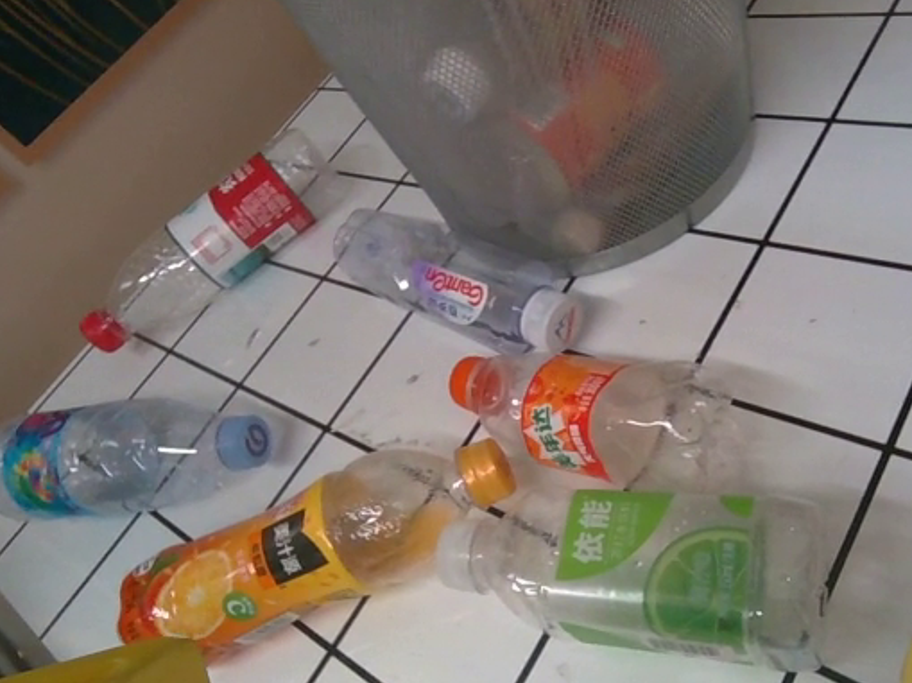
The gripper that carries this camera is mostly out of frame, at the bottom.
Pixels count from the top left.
- What direction, left or right, puts the gripper in line with the orange juice bottle at <361, 529>? Return JSON.
- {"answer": "left"}
- how far ahead along the gripper direction is the orange juice bottle at <361, 529>
Give it in cm. Return JSON.
- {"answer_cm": 19.8}
